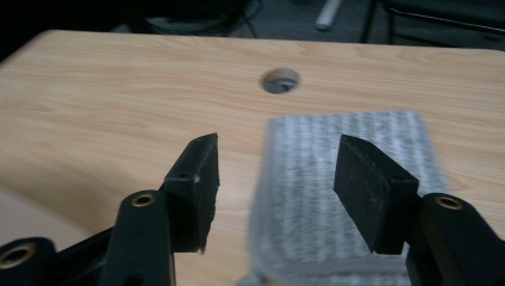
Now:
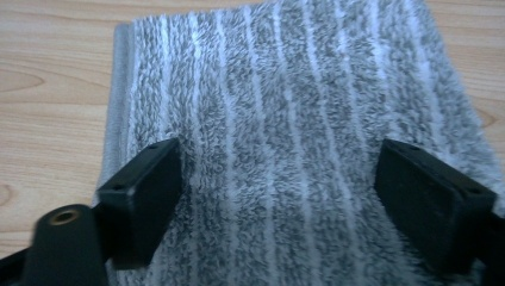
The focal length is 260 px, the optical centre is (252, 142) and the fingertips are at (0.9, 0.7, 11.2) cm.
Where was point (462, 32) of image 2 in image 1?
[452, 137]
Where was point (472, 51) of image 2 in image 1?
[456, 148]
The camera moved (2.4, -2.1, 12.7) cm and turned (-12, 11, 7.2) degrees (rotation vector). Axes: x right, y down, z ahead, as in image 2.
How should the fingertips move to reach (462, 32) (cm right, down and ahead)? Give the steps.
In image 1: (452, 137)
Lens distortion: small
With the camera's turn undone = (452, 137) rotated by (12, -11, -7.2) degrees = (382, 65)
Disparity in x = 382 − 462 = -80 px
Pixels from centre = 382 − 252 = 130 px
Depth = (focal length × move right − pixels from centre × move ahead) / disparity = (260 × 2.4 − 130 × 12.7) / (-80) = (624 − 1651) / (-80) = -1027 / (-80) = 12.8 cm
Right of the camera ≈ 10.5 cm
Down from the camera ≈ -5.5 cm
Offset = (right, down, depth) − fingertips = (10.5, -5.5, 12.8) − (0.9, 0.7, 11.2) = (9.6, -6.2, 1.6) cm
Is that point where the fingertips would close? no
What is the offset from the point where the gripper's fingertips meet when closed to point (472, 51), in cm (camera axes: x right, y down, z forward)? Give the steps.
In image 1: (456, 148)
Lens distortion: small
With the camera's turn undone = (456, 148) rotated by (12, -11, -7.2) degrees = (385, 75)
Disparity in x = 385 − 472 = -87 px
Pixels from centre = 385 − 252 = 133 px
Depth = (focal length × move right − pixels from centre × move ahead) / disparity = (260 × 2.4 − 133 × 12.7) / (-87) = (624 − 1689.1) / (-87) = -1065.1 / (-87) = 12.2 cm
Right of the camera = (x − centre x) × depth / focal length = (472 − 252) × 12.2 / 260 = 10.3 cm
Down from the camera = (y − centre y) × depth / focal length = (51 − 142) × 12.2 / 260 = -4.3 cm
Offset = (right, down, depth) − fingertips = (10.3, -4.3, 12.2) − (0.9, 0.7, 11.2) = (9.4, -5.0, 1.0) cm
Is that point where the fingertips would close? no
